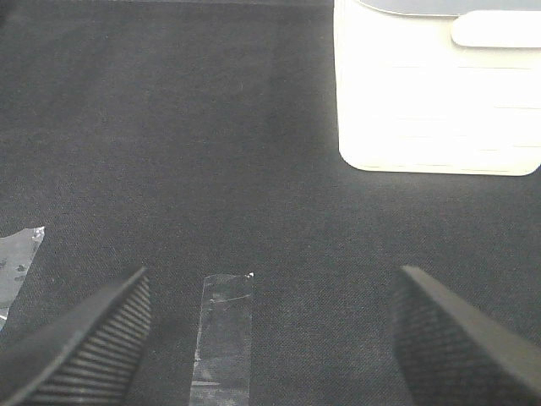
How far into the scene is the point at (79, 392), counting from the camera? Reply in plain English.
The point at (79, 392) is at a depth of 78 millimeters.

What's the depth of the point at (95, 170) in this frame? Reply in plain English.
In this image, the depth of the point at (95, 170) is roughly 459 millimeters.

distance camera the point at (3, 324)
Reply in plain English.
The depth of the point at (3, 324) is 354 millimeters.

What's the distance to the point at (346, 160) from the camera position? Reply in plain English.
The camera's distance to the point at (346, 160) comes out to 455 millimeters.

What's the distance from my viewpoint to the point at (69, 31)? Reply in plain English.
The point at (69, 31) lies at roughly 627 millimeters from the camera.

